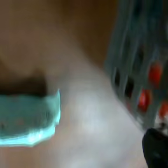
Let me know the depth of the teal packet at (9, 117). (in centimeters) Tell me briefly.
Answer: 17 cm or so.
L/R offset to the teal packet at (9, 117) from the tips? (in centimeters) Answer in a sentence.
Answer: That's 7 cm to the left.
